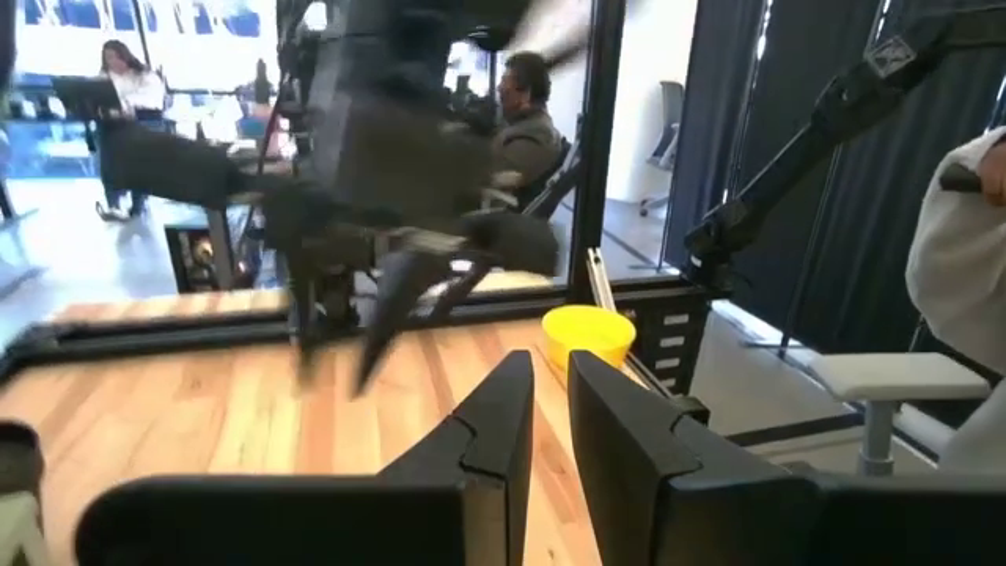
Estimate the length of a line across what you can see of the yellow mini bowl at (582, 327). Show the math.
Physical span ≈ 11.9 cm
Edges: (547, 348), (634, 326)
Span in pixels = √((634 − 547)² + (348 − 326)²) = 90 px
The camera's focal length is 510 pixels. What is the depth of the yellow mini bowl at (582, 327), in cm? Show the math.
Depth = focal length × physical span ÷ span in pixels = 510 × 11.9 ÷ 90 = 67.4 cm
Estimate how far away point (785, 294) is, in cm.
259.1
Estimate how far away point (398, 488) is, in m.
0.035
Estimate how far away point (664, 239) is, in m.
3.469
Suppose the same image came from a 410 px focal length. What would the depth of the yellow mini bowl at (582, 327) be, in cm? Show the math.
Depth = focal length × physical span ÷ span in pixels = 410 × 11.9 ÷ 90 = 54.2 cm
